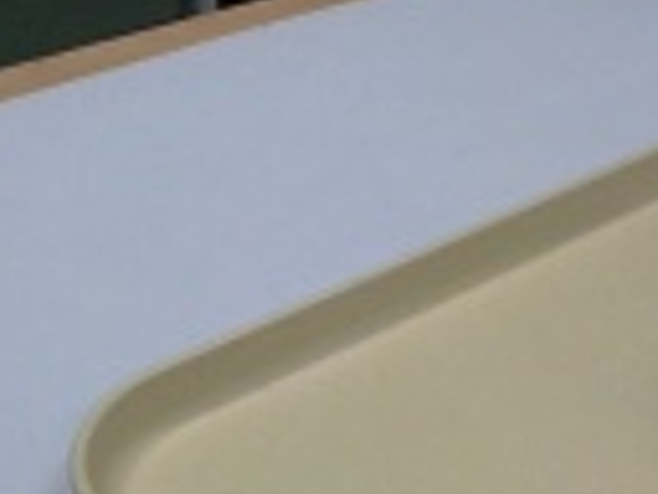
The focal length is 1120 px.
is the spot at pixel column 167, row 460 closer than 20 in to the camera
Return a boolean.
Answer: true
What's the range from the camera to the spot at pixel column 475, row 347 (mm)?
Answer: 261 mm
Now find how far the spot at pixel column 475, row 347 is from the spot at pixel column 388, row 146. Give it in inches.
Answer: 5.1 in
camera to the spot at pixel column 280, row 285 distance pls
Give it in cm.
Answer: 29.6 cm
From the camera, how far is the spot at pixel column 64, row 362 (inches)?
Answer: 10.5 in
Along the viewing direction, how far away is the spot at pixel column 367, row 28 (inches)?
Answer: 19.6 in
